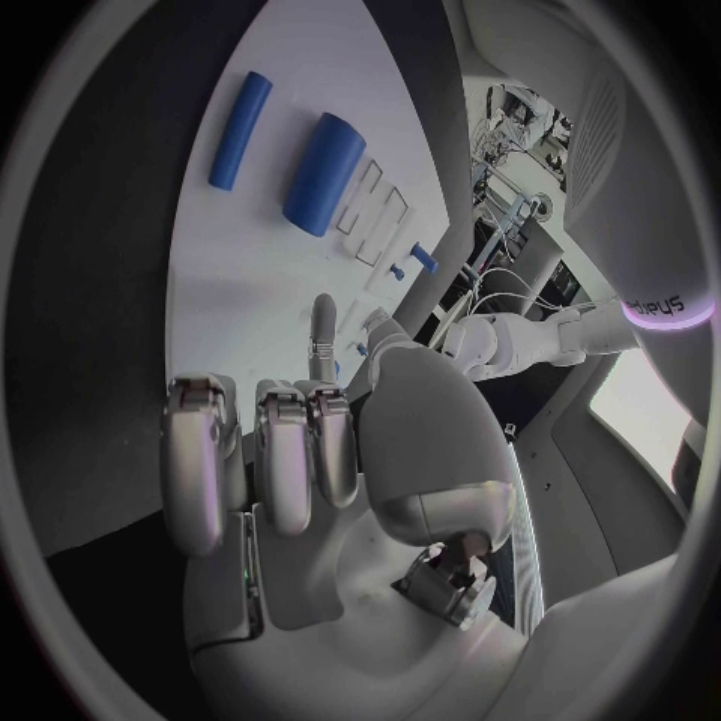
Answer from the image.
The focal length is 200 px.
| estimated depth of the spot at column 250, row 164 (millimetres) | 88 |
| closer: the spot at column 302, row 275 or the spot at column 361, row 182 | spot at column 361, row 182 |
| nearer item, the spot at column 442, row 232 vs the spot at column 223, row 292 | spot at column 223, row 292 |
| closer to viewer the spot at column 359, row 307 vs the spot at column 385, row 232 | spot at column 385, row 232 |
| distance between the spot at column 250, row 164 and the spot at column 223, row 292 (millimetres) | 75 |
